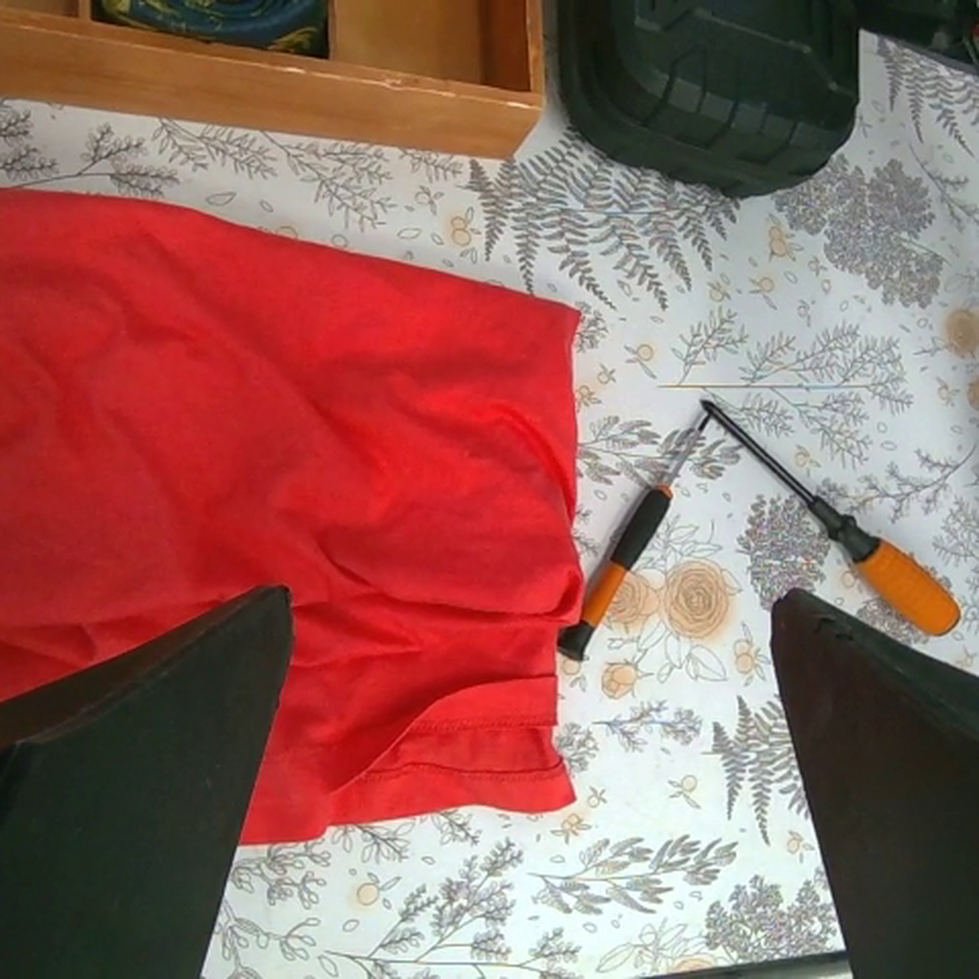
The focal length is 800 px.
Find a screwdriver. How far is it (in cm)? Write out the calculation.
Pixel: (890, 570)
Endpoints: (703, 402), (952, 628)
Size in the image = sqrt((952 - 703)^2 + (628 - 402)^2) = 336 px
Real size: about 18.4 cm
Depth = focal length * real size / size in the image = 800 * 18.4 / 336 = 43.8 cm
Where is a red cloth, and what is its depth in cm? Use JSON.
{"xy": [164, 408], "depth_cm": 28.8}
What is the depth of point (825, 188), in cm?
45.0
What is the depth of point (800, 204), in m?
0.44
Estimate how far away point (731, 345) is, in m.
0.42
